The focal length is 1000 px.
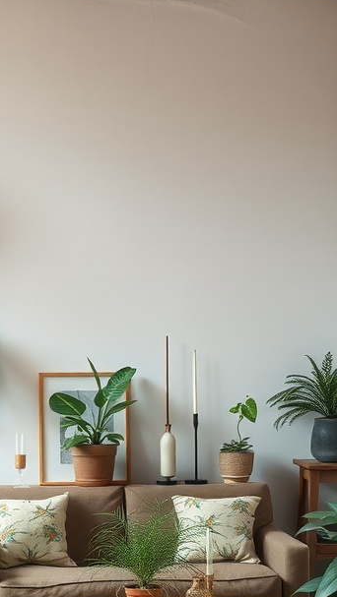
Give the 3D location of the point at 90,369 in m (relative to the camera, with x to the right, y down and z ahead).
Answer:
(-0.41, 0.37, 5.20)

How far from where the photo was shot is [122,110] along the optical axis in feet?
17.5

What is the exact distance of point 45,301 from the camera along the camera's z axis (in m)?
5.20

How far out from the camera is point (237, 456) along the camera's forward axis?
5011mm

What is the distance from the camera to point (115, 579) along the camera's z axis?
4.26 m

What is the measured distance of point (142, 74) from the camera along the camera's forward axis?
17.6 feet

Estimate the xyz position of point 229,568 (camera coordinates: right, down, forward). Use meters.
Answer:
(0.28, 1.22, 4.46)

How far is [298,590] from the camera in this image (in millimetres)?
3909

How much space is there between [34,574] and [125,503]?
73 cm

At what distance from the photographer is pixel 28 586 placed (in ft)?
13.7

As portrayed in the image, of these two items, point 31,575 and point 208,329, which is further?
point 208,329

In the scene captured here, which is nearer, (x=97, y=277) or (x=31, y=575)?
(x=31, y=575)

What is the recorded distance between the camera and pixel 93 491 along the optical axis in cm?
487

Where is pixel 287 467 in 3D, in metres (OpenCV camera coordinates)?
(0.64, 0.91, 5.32)

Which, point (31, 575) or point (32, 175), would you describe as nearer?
point (31, 575)

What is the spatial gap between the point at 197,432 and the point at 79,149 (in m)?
1.61

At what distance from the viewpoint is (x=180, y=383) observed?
527 centimetres

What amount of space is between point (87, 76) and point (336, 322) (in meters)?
1.86

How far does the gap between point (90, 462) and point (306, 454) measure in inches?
47.9

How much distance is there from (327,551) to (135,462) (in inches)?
42.6

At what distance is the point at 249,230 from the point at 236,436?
43.3 inches
